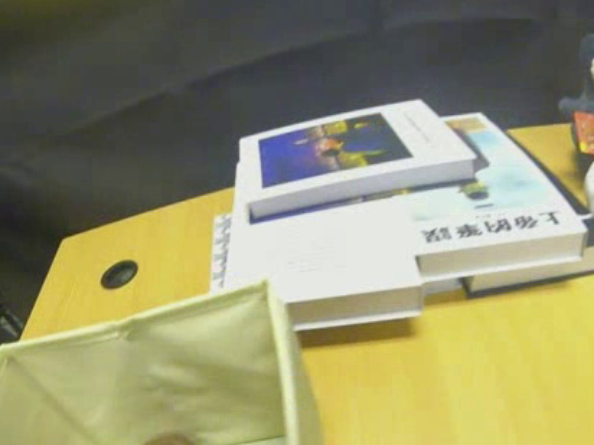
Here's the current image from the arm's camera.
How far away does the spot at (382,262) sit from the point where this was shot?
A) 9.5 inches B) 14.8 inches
B
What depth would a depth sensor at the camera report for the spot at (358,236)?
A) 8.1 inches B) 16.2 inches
B
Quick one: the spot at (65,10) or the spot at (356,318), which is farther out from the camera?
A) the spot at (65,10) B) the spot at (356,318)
A
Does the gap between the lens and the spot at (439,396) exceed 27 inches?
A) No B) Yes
A
